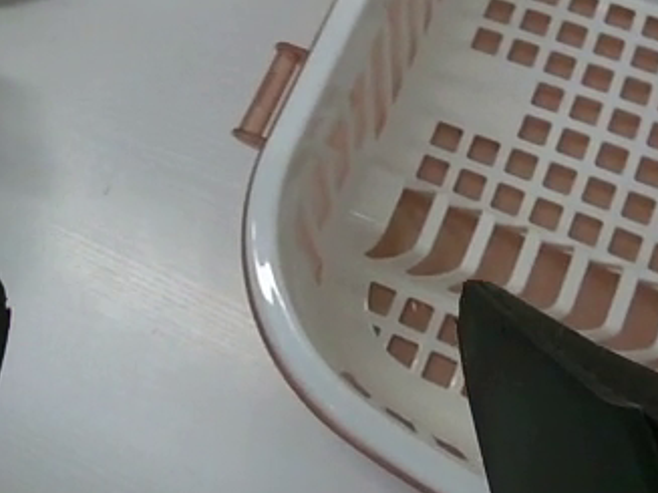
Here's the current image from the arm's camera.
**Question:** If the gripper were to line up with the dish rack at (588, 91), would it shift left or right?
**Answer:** Right

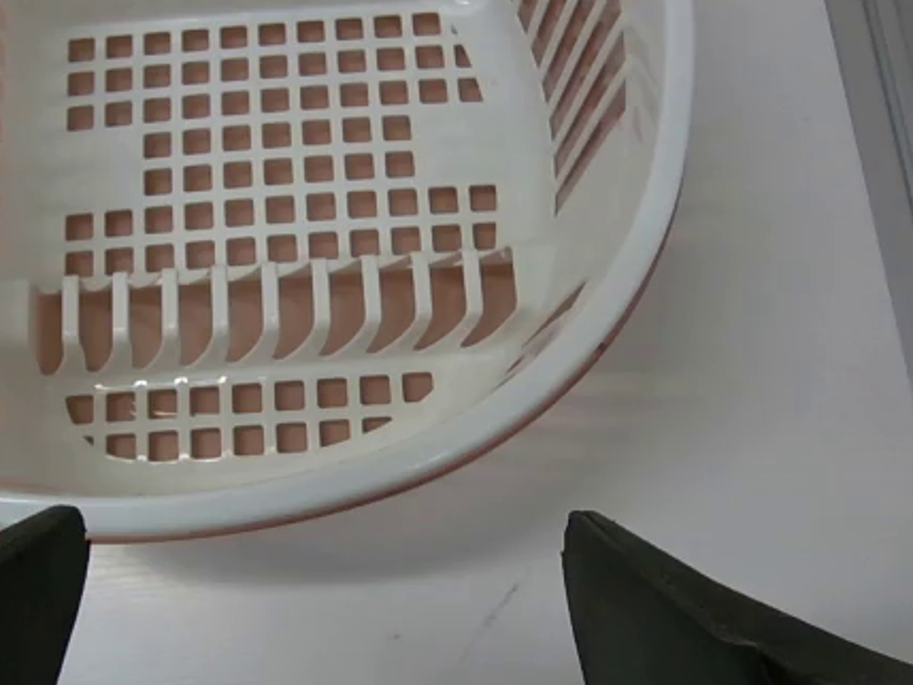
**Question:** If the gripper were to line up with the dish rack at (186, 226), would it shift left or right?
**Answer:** Left

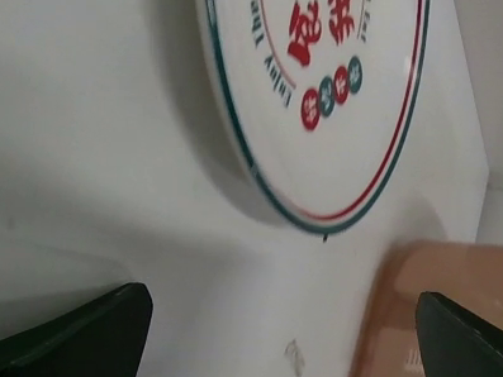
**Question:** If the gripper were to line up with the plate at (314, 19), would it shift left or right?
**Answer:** Right

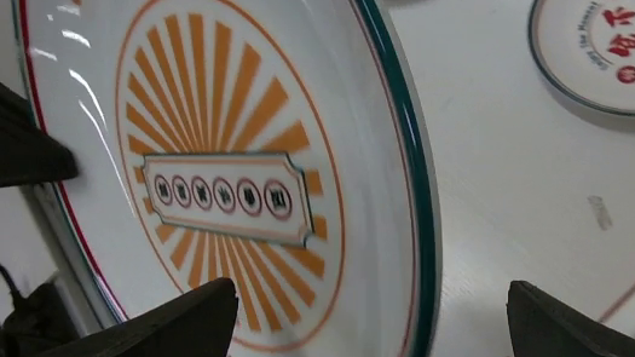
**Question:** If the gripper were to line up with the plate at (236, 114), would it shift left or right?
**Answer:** Left

